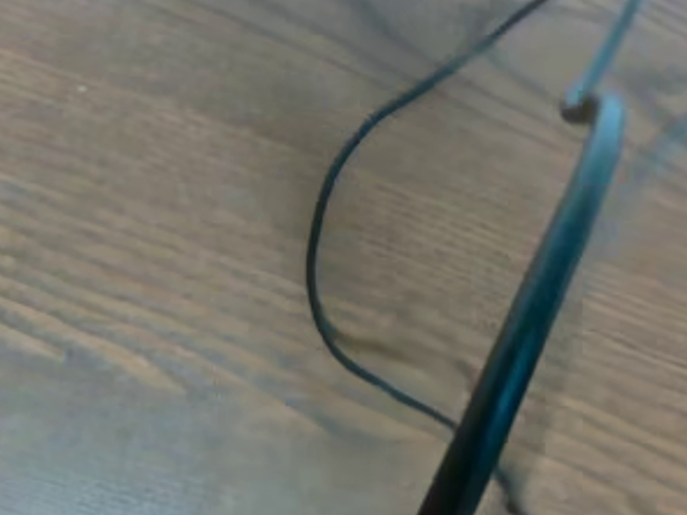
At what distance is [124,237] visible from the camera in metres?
0.384

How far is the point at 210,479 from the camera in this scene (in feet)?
1.191

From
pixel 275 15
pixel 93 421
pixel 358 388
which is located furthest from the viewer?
pixel 275 15

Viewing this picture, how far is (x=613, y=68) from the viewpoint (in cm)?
45.8

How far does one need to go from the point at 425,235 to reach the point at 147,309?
0.496ft

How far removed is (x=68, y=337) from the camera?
368 mm

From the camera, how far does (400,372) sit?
391 mm

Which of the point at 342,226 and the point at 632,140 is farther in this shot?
the point at 632,140

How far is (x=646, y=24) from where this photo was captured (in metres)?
0.469

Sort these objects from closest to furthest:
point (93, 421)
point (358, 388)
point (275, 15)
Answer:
1. point (93, 421)
2. point (358, 388)
3. point (275, 15)

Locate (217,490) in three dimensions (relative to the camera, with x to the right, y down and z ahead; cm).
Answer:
(-6.1, 11.4, 36.2)

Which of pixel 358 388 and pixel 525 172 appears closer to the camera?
pixel 358 388

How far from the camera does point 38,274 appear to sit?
373 millimetres

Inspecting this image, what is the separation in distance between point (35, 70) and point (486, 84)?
24.4cm

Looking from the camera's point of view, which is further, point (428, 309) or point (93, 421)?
point (428, 309)

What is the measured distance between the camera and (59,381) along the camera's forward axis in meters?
0.362

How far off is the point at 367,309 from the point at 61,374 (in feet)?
0.508

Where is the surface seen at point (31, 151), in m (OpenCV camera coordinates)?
(-0.157, -0.052, 0.386)

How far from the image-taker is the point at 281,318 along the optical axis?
0.387m

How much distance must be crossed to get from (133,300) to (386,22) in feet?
0.692

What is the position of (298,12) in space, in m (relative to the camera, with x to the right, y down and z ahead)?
(-0.025, -0.136, 0.430)

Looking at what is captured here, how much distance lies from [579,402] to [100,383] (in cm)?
25.0

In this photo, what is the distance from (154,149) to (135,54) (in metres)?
0.054
